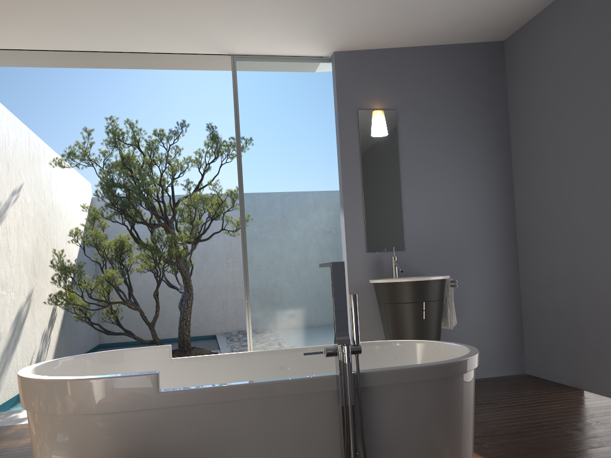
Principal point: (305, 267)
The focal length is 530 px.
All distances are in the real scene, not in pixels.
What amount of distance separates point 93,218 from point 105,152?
103 cm

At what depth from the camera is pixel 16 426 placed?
13.5 ft

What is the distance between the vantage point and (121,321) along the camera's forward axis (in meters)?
9.94

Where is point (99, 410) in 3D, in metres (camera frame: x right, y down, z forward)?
(-0.75, 0.53, 1.94)

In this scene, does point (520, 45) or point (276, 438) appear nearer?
point (276, 438)

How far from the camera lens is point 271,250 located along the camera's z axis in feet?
15.2

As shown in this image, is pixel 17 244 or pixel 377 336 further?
pixel 17 244

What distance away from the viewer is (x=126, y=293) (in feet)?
32.7

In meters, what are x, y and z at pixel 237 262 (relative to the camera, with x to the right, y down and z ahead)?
(-1.33, -0.09, 10.40)

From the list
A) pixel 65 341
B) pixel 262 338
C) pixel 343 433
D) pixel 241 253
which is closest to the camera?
pixel 343 433

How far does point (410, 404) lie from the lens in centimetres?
219

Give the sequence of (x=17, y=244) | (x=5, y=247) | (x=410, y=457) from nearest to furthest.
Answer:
1. (x=410, y=457)
2. (x=5, y=247)
3. (x=17, y=244)

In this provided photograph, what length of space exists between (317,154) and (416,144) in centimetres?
91

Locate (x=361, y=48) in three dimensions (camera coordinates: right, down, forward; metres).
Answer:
(0.50, -1.94, 4.69)

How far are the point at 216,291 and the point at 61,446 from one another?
835 cm

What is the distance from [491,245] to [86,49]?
3.91 meters

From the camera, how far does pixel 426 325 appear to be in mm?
4073

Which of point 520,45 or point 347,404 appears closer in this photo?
point 347,404

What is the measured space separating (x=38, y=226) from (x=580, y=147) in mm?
5921

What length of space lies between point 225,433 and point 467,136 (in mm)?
3856

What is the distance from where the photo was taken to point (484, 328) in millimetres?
4873

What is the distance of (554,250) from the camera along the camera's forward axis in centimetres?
445

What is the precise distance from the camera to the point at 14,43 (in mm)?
4139
